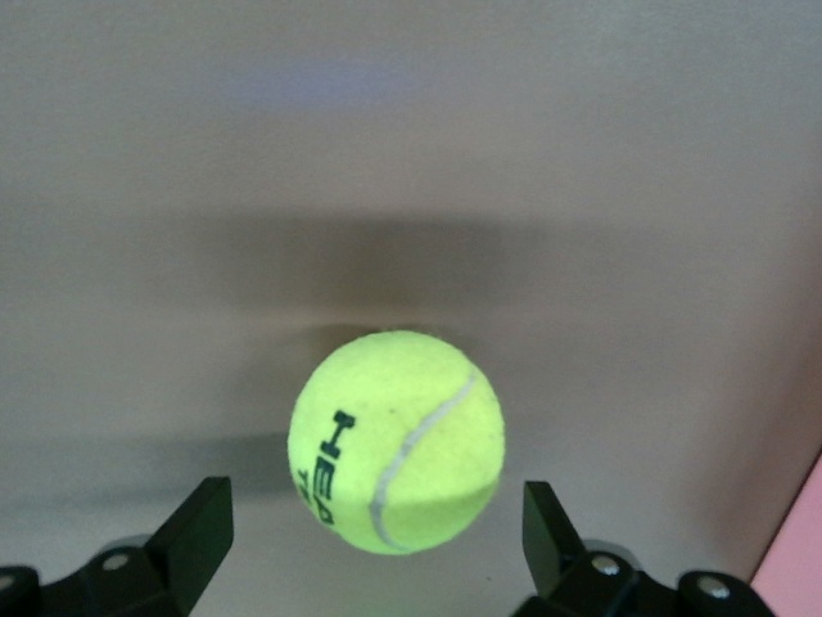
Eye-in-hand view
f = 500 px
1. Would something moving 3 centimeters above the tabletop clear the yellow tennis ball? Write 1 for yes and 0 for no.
0
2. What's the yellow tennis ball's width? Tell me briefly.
The yellow tennis ball is roughly 6.0 centimeters across.
